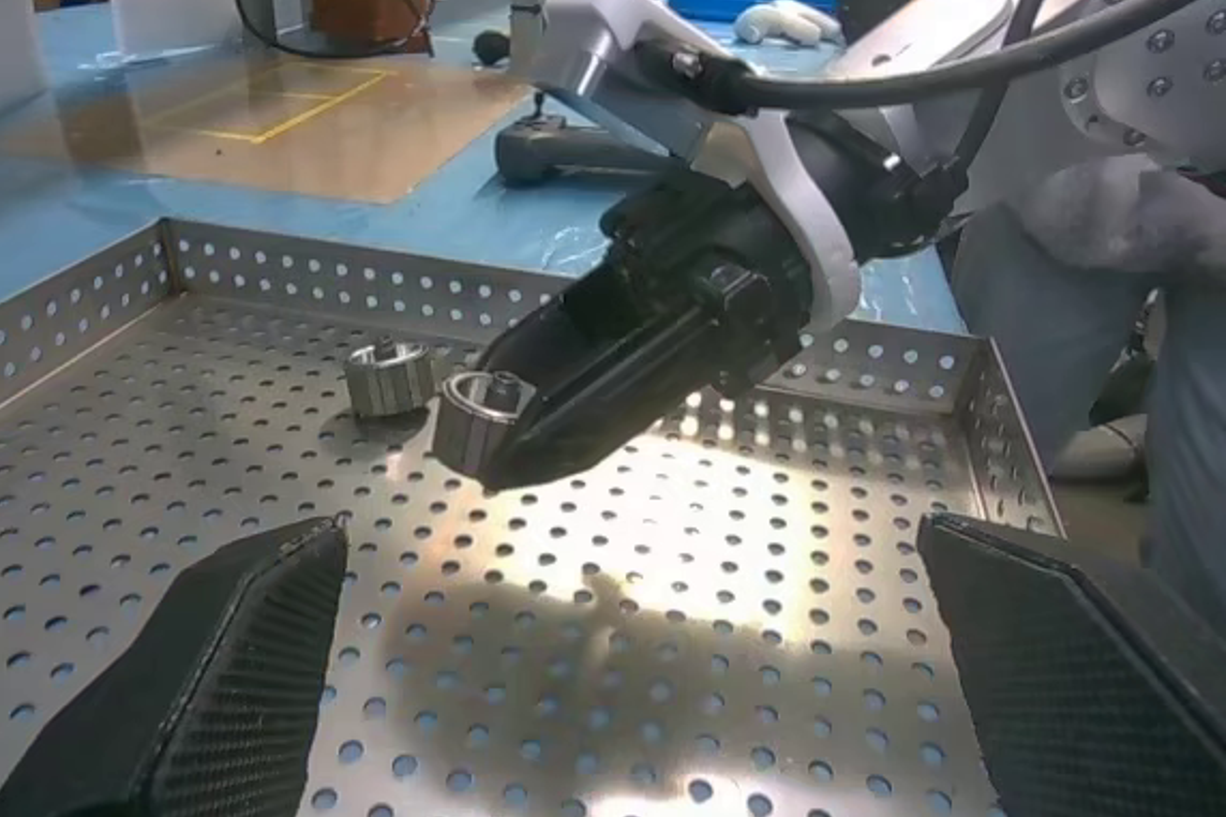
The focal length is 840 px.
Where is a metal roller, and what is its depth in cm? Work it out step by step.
Pixel: (391, 374)
Edge pixels: (347, 388), (432, 365)
Size in the image = √((432 - 347)² + (388 - 365)²) = 88 px
Physical size ≈ 3.4 cm
Distance = focal length · physical size / size in the image = 840 · 3.4 / 88 = 32.5 cm
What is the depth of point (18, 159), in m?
0.586
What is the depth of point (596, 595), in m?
0.261
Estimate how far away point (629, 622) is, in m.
0.252
